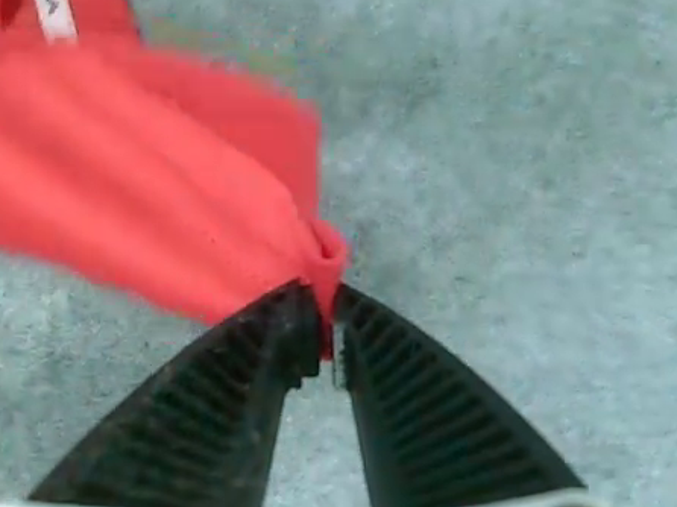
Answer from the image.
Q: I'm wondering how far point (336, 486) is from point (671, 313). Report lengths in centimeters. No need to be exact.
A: 18 centimeters.
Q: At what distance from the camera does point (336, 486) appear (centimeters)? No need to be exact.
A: 30 centimeters.
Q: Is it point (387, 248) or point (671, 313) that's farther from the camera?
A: Point (671, 313).
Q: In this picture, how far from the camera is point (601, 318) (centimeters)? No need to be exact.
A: 32 centimeters.
